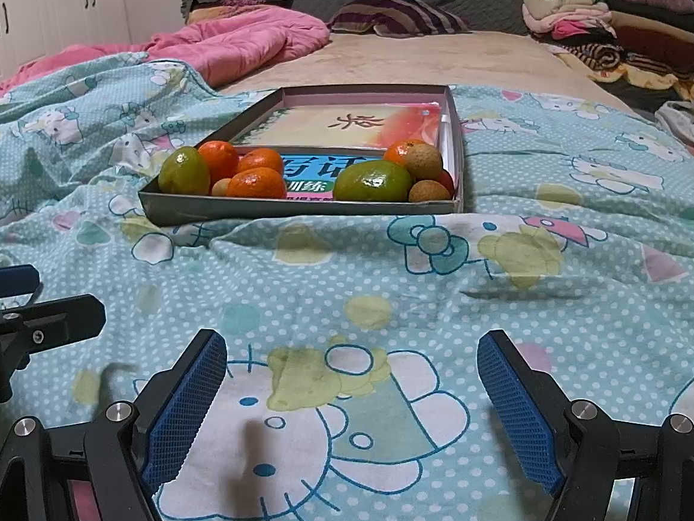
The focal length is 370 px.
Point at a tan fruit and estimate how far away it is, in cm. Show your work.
Pixel: (423, 190)
Edge pixels: (409, 192), (446, 189)
Size in the image = sqrt((446 - 409)^2 + (192 - 189)^2) = 37 px
True size: about 2.1 cm
Distance = focal length * true size / size in the image = 370 * 2.1 / 37 = 21.0 cm
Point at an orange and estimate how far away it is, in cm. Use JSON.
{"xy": [257, 183], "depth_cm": 23.3}
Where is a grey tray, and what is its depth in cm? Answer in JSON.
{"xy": [167, 210], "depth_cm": 23.7}
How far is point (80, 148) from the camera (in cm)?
37.2
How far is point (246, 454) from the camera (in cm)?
11.5
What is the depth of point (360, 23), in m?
1.46
